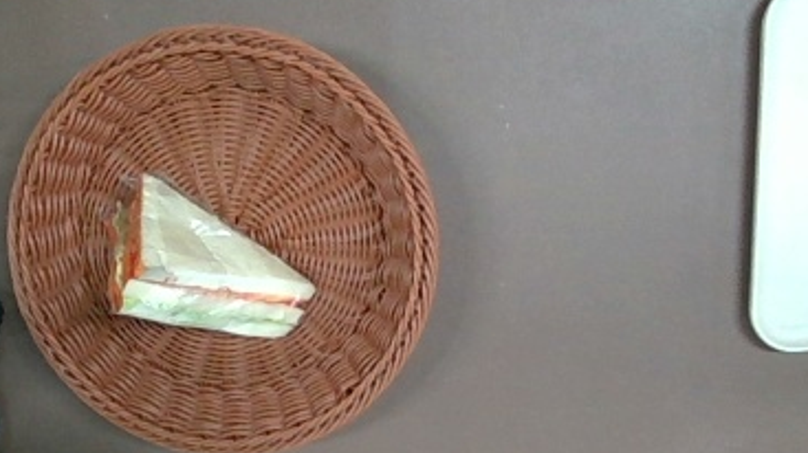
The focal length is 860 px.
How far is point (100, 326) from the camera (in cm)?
62.6
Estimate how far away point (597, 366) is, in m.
0.647
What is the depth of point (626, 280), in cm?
63.2
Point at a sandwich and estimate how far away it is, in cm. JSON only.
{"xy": [183, 269], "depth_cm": 51.8}
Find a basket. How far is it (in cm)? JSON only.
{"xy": [256, 122], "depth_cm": 59.4}
